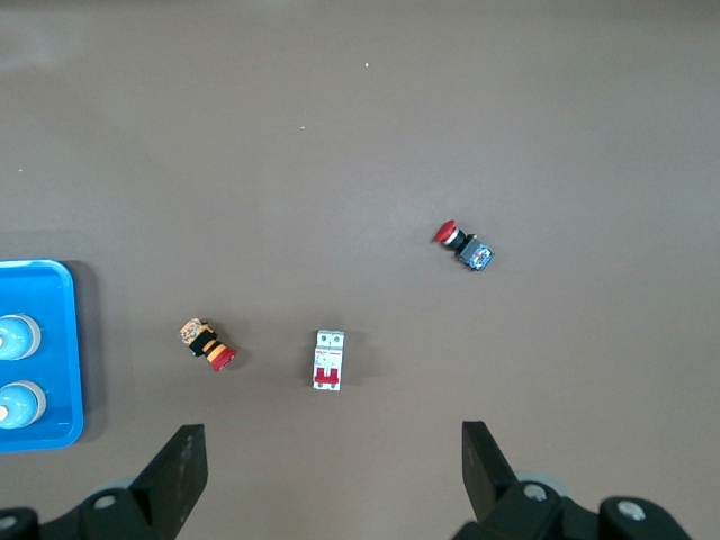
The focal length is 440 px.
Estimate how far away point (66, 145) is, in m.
0.613
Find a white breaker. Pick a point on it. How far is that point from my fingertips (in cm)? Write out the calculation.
Where the fingertips would meet: pixel (333, 430), depth ≈ 16.4 cm
White breaker: pixel (331, 340), depth ≈ 58.6 cm
Forward = object depth − fingertip depth = 58.6 − 16.4 = 42.2 cm
Right of the fingertips ≈ -3.1 cm
Down from the fingertips ≈ 3.2 cm
Total distance = √(forward² + right² + down²) = √(42.2² + (-3.1)² + 3.2²) = 42.4 cm
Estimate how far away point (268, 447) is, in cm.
63.3
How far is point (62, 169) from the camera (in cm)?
61.3
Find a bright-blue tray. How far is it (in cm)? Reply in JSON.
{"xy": [36, 287], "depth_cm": 61.5}
